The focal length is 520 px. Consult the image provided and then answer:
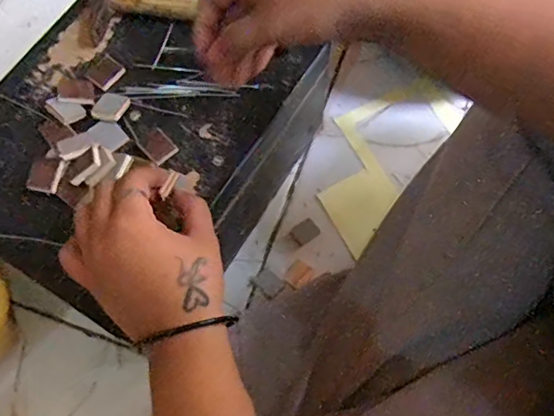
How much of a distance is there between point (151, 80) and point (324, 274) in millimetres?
230

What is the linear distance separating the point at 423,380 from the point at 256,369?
125 mm

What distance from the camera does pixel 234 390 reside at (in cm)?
27.4

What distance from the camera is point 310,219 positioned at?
1.665 feet

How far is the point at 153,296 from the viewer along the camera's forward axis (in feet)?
0.953

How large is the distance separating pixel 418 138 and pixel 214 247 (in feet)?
0.990

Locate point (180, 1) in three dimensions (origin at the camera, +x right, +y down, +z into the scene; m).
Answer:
(-0.077, -0.165, 0.417)

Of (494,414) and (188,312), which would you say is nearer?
(188,312)

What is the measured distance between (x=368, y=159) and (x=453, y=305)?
0.631 feet

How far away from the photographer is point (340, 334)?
1.317 ft

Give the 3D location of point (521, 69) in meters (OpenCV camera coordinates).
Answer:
(0.143, -0.081, 0.304)

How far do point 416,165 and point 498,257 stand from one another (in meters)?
0.178

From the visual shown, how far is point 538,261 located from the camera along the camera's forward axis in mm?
360

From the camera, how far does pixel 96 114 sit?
1.270 feet

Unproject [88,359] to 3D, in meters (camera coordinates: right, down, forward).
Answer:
(-0.169, 0.135, 0.466)

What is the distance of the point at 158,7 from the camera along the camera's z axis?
0.419 m

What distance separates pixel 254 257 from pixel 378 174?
0.493 feet

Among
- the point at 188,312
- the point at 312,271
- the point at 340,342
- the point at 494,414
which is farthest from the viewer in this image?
the point at 312,271

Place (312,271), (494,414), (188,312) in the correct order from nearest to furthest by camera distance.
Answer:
1. (188,312)
2. (494,414)
3. (312,271)

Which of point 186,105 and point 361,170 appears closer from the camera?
point 186,105

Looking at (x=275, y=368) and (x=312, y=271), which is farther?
(x=312, y=271)

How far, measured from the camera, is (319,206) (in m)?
0.511

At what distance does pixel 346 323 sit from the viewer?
40.4cm
